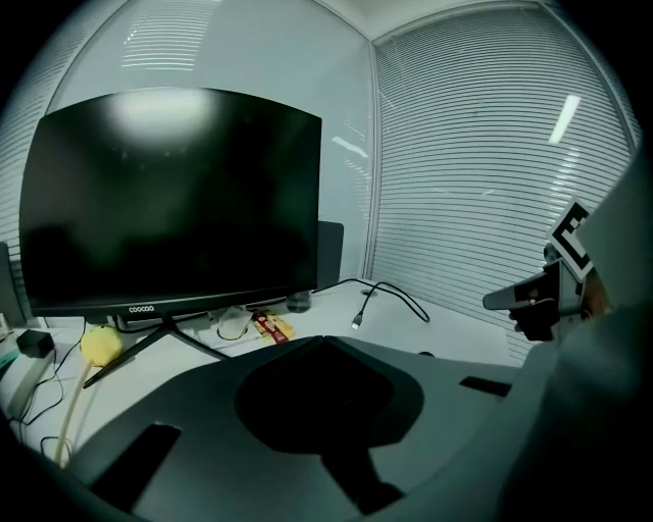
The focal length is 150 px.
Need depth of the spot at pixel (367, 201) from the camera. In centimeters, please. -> It's roughly 67.2 cm from the lens.
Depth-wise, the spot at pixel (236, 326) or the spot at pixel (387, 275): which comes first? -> Going with the spot at pixel (236, 326).
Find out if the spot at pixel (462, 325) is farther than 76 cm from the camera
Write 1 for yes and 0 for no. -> 0
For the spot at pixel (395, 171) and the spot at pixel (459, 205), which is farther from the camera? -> The spot at pixel (395, 171) is farther.
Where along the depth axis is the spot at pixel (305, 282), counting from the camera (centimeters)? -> Looks like 29.8 cm.
